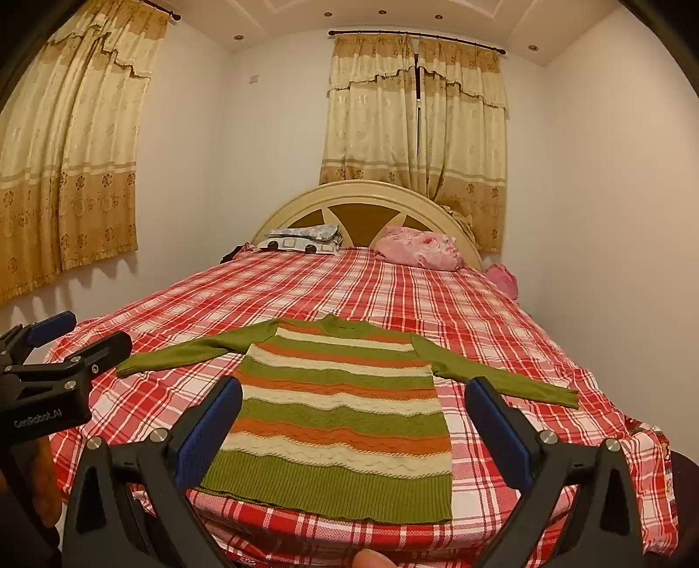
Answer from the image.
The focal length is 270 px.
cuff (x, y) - 564,396
